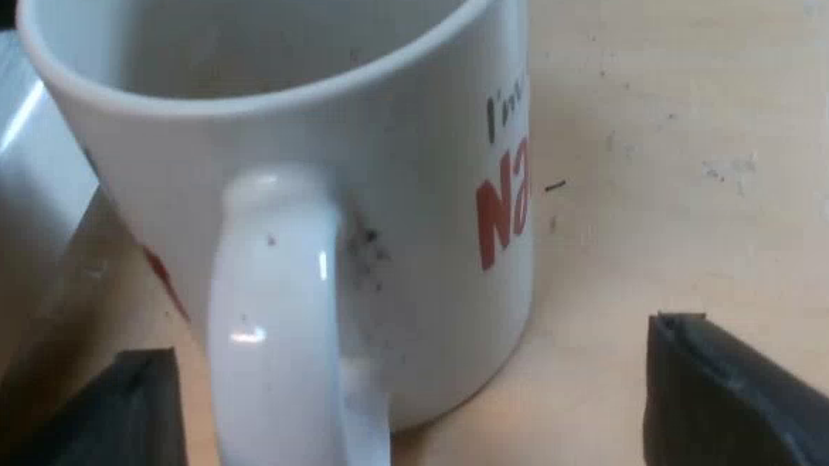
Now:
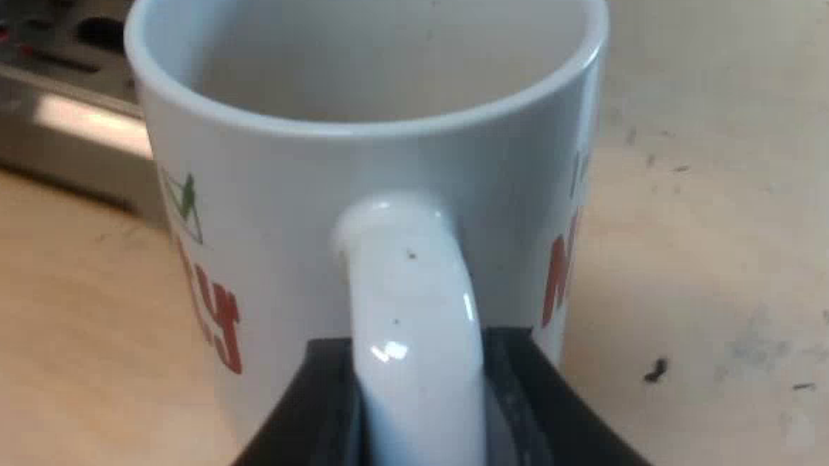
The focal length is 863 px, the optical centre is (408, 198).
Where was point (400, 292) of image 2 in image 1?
moved
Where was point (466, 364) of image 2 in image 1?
moved
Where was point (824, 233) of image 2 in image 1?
[823, 225]
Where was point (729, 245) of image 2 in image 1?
[660, 297]
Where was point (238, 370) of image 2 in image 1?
moved
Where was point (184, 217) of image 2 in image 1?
moved
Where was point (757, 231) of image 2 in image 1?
[705, 255]
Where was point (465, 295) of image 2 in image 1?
moved
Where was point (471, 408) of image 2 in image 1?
moved
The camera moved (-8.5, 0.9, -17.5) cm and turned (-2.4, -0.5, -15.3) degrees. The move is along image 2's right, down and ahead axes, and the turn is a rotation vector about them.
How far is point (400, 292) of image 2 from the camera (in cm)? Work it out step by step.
Same point in image 1: it moved, so can't triangulate
Depth ≈ 10.9 cm
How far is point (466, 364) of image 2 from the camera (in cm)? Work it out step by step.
Same point in image 1: it moved, so can't triangulate
Depth ≈ 10.1 cm
